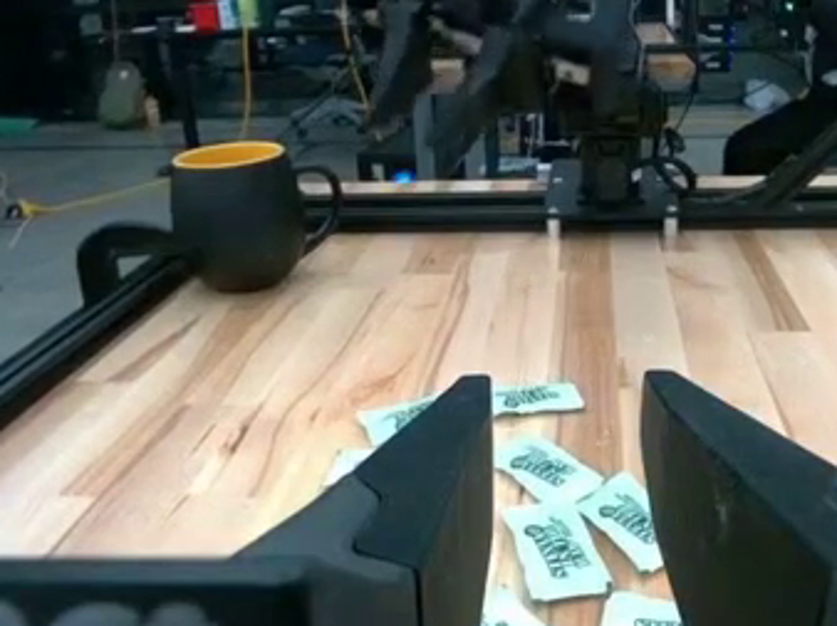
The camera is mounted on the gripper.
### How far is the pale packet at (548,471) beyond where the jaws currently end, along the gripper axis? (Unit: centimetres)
24.9 centimeters

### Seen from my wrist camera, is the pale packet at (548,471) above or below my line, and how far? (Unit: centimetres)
down 17.8 centimeters

